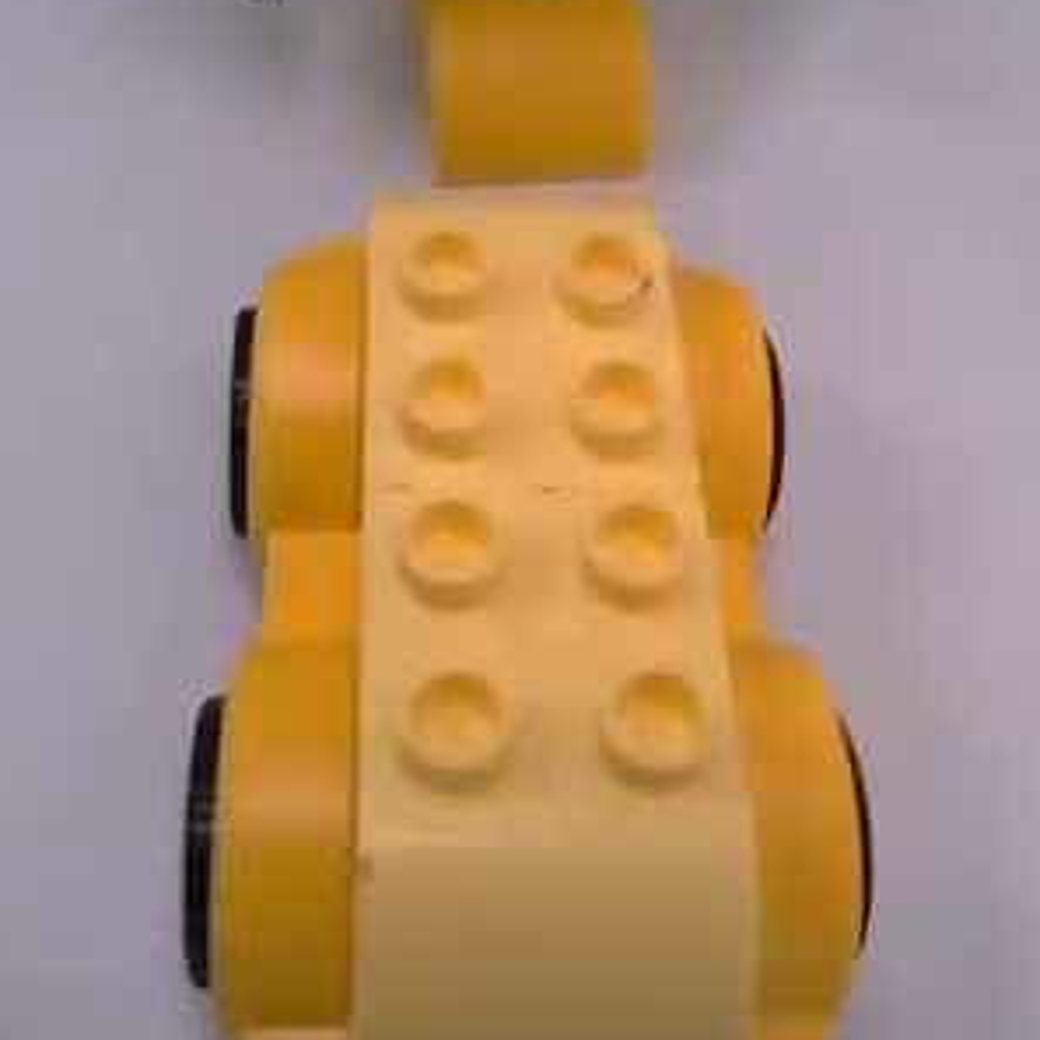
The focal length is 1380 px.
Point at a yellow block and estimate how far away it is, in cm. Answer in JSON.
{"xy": [530, 12], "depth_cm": 19.6}
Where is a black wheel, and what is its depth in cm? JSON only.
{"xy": [211, 712], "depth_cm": 12.3}
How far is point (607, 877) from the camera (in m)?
0.108
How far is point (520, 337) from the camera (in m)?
0.138
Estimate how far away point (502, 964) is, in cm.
10.7
